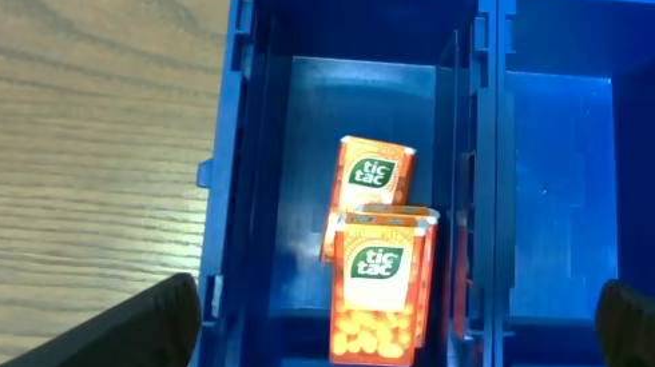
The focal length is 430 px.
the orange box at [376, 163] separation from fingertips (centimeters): 11.2
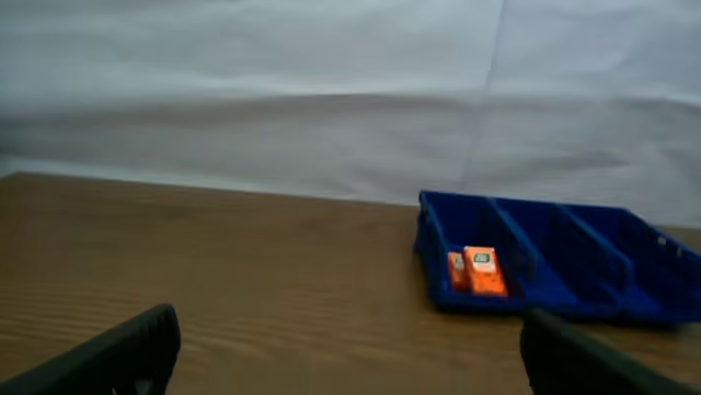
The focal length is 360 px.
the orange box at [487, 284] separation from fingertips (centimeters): 33.4
